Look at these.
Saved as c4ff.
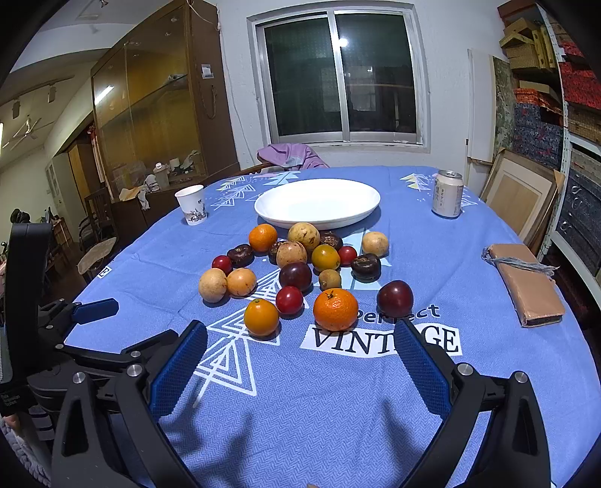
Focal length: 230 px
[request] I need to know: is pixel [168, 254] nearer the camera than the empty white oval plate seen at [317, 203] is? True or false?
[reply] True
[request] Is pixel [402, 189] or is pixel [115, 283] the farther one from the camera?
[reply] That would be pixel [402, 189].
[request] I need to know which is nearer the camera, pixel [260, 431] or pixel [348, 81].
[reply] Pretty sure it's pixel [260, 431].
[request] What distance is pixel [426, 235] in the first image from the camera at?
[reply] Its depth is about 36.3 cm.
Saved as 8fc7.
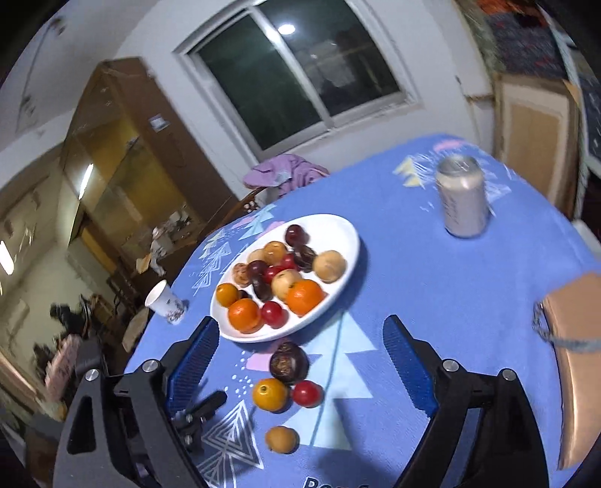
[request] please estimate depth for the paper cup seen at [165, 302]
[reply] About 42.6 cm from the camera.
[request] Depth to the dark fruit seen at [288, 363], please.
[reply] It's roughly 22.5 cm from the lens.
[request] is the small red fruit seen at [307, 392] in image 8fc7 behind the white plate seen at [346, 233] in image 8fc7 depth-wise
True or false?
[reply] False
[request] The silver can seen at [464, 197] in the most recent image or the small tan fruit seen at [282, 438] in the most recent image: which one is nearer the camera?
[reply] The small tan fruit.
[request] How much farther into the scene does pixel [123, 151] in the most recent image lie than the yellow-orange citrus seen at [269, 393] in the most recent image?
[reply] Estimated 82.8 cm.
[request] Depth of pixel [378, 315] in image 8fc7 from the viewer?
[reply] Its depth is about 23.8 cm.
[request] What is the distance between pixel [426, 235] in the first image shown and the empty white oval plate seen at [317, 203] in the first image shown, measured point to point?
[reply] It's about 24.6 cm.
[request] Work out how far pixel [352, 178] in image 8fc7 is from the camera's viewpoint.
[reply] The depth is 51.7 cm.
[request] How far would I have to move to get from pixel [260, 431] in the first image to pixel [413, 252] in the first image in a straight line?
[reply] 31.2 cm or so.
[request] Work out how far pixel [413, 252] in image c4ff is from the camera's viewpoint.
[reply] Roughly 32.8 cm from the viewpoint.
